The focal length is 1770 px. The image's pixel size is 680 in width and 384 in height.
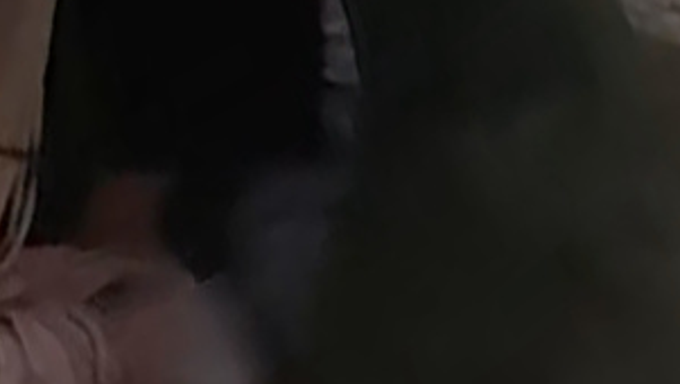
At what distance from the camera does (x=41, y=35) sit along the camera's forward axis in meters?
1.56

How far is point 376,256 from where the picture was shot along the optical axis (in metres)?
1.35

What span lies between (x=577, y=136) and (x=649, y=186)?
6.8cm

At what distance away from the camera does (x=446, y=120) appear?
1310 millimetres

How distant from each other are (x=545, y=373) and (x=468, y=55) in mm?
252

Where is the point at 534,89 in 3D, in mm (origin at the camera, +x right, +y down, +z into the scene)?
(147, -78, 1328)

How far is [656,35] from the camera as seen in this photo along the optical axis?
134.6 cm

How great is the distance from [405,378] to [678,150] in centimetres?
27.3

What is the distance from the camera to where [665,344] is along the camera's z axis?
52.66 inches

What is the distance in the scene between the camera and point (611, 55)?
1.34 metres

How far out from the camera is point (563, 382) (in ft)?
4.44

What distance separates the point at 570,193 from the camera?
132.9 centimetres

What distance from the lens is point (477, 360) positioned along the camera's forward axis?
1.35 metres

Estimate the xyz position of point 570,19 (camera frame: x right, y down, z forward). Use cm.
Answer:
(17.6, -13.2, 134.5)

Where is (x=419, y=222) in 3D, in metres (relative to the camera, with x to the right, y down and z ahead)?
(0.060, 0.023, 1.340)
